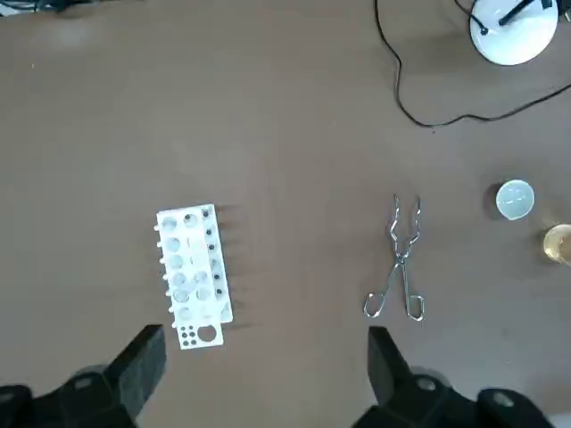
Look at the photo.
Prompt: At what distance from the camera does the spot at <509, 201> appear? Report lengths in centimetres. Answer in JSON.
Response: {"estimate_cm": 59.4}

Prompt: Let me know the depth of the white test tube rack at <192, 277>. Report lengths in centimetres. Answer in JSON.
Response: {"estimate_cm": 54.3}

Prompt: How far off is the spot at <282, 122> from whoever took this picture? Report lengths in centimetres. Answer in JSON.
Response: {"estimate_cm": 60.4}

